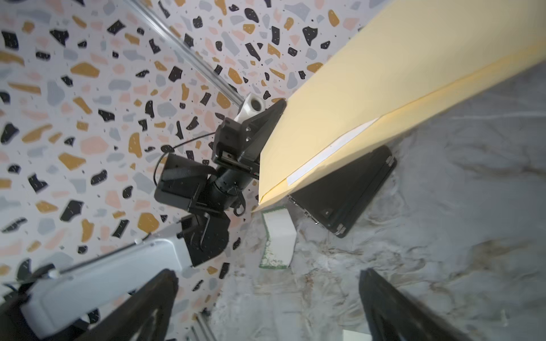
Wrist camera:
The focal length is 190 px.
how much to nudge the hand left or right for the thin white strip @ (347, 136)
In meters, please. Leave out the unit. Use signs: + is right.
+0.060
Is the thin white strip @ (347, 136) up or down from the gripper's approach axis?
up
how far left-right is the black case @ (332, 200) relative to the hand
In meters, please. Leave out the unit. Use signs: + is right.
+0.137
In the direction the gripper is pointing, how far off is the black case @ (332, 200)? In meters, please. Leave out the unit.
0.286
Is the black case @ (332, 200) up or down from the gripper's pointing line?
down
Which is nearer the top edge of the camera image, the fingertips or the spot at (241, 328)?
the fingertips
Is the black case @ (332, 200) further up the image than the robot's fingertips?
yes
